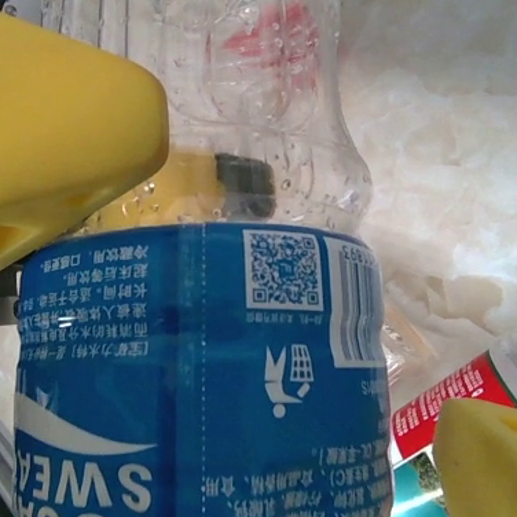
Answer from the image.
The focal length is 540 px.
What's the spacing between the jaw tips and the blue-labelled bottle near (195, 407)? Close to 2.4 centimeters.
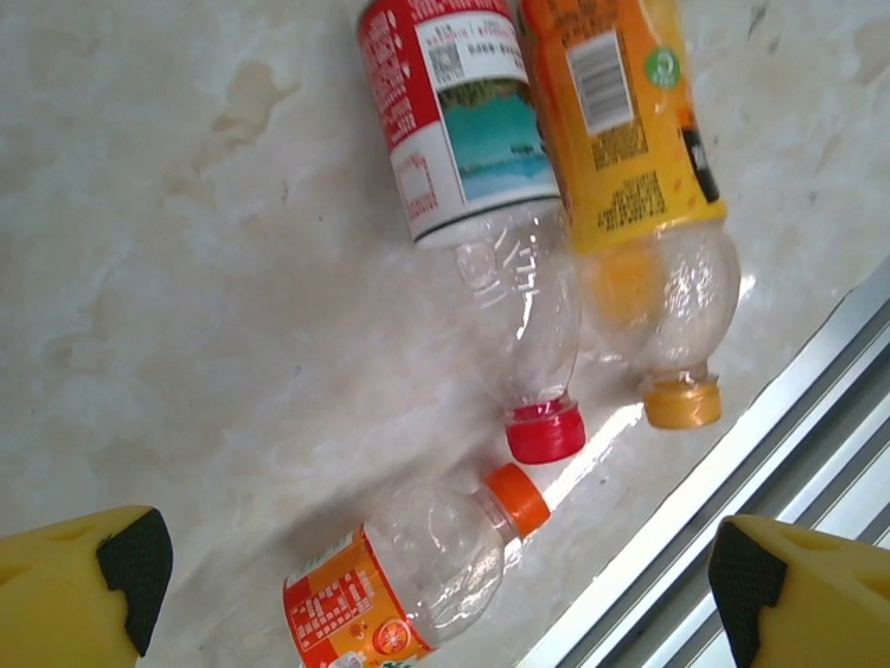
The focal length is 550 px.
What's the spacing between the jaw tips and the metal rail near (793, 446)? Close to 25.0 centimeters.
